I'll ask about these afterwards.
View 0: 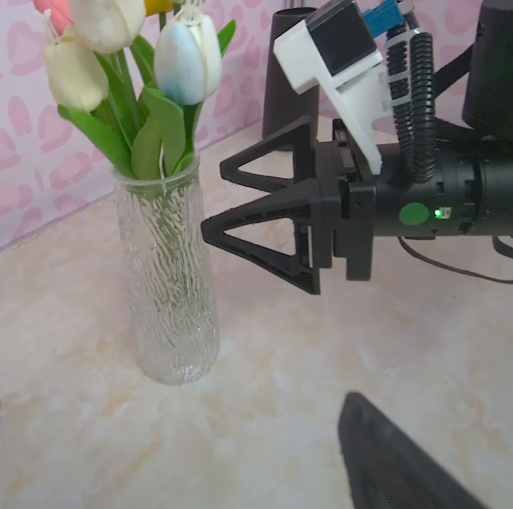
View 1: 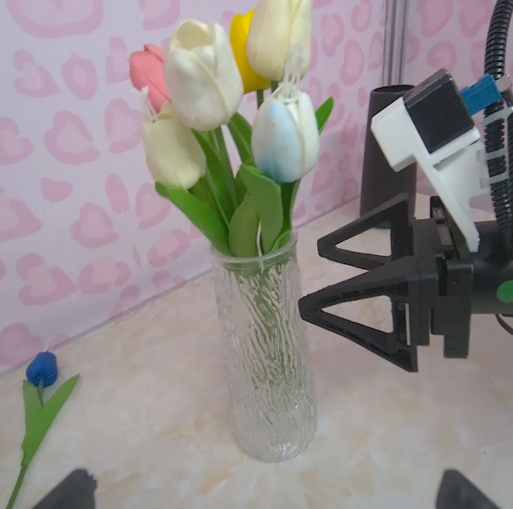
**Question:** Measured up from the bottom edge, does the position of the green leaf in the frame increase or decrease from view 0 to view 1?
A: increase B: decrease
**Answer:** B: decrease

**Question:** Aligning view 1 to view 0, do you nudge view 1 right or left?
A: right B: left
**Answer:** B: left

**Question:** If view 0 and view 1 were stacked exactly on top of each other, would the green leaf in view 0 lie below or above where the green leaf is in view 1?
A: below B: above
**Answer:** B: above

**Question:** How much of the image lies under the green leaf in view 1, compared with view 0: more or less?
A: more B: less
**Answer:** B: less

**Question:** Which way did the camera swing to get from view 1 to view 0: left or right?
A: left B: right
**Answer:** B: right

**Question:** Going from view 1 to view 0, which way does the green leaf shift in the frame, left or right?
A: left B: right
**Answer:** A: left

